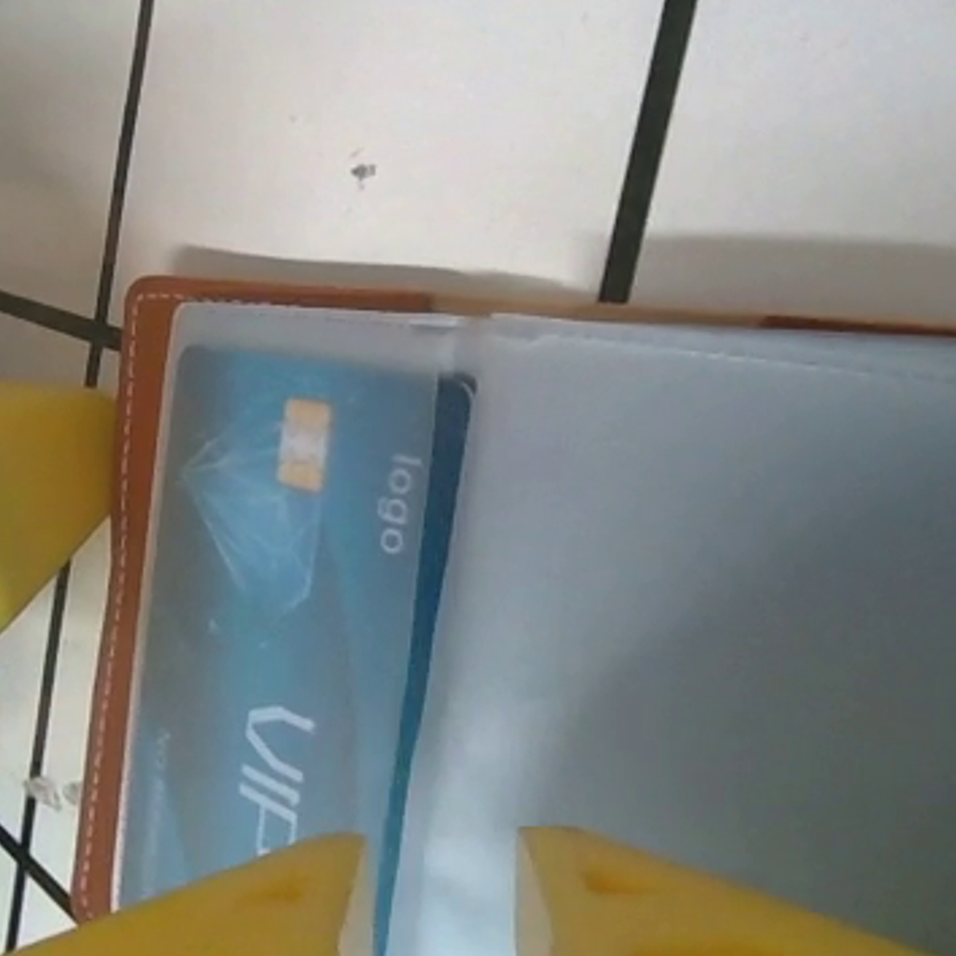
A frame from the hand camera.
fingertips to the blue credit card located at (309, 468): 55 mm
